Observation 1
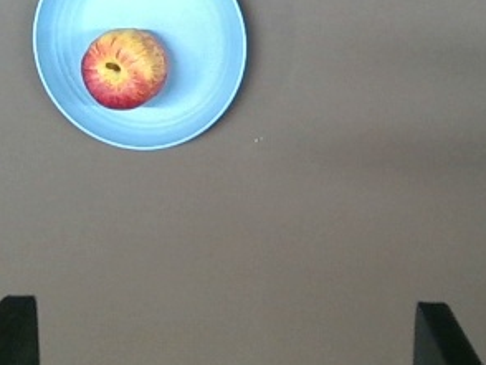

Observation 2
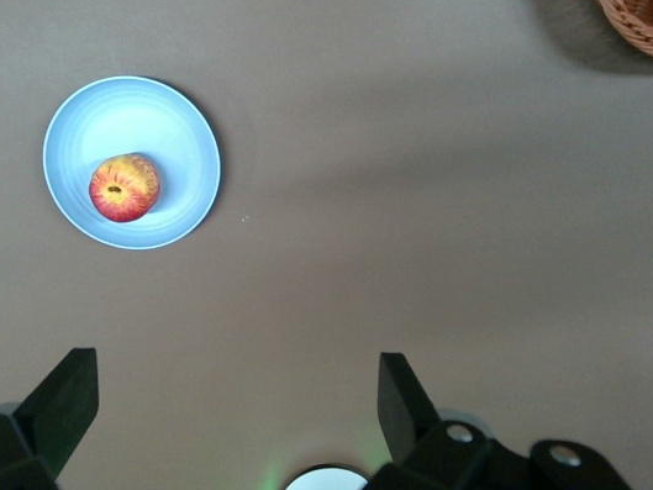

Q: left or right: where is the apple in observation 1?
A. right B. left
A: B
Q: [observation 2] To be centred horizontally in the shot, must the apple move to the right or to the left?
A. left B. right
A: B
